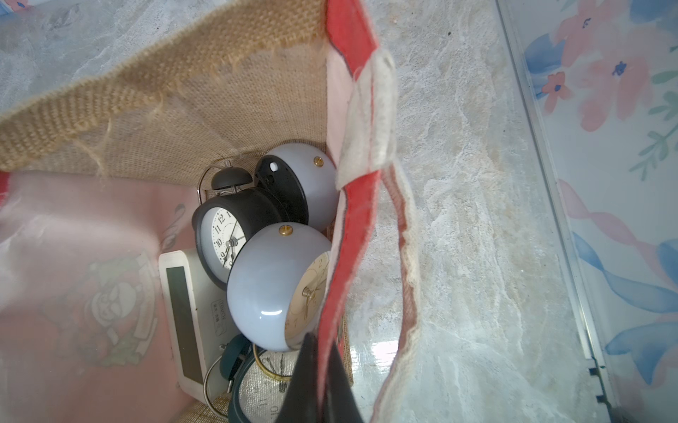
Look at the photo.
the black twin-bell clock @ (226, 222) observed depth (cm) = 20.8
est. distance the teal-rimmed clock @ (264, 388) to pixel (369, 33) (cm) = 25.1
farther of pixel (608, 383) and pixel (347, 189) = pixel (608, 383)
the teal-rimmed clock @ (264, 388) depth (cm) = 21.0
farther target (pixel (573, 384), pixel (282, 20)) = pixel (573, 384)
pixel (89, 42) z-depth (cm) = 38.1
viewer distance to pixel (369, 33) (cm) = 7.8
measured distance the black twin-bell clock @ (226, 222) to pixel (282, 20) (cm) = 15.7
